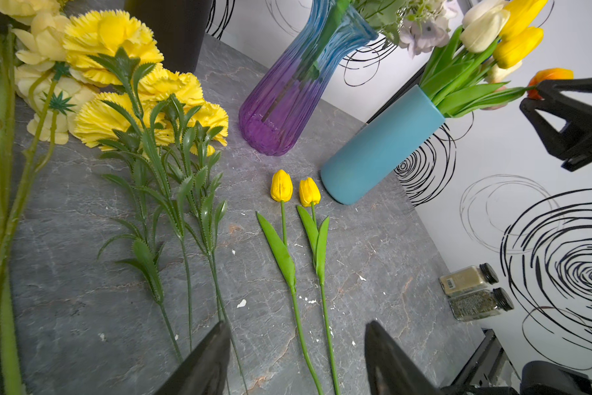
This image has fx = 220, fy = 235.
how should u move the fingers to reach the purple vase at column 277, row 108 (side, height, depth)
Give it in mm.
left: 31; up: 54; forward: 291
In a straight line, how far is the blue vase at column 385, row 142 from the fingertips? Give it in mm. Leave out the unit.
334
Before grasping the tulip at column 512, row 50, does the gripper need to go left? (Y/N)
N.
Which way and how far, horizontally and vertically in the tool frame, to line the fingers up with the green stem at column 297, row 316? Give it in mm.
left: 1; down: 142
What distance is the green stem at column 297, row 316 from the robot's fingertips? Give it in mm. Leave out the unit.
182
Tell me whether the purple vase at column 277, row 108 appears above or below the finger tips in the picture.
Above.
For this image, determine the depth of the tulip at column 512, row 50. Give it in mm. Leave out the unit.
273
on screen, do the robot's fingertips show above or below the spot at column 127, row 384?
Above.
